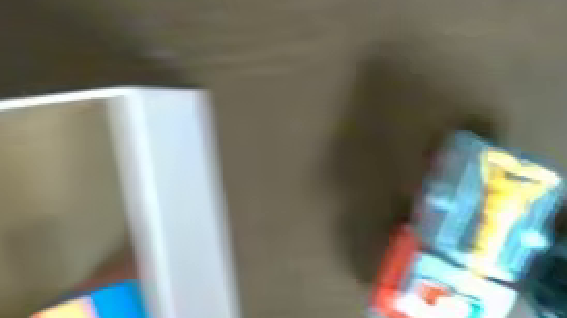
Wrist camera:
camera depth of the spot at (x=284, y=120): 0.342m.
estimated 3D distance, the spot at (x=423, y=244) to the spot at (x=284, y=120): 0.104m.
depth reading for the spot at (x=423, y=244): 0.274m.
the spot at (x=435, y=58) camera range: 0.326m.
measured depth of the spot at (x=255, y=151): 0.346m.
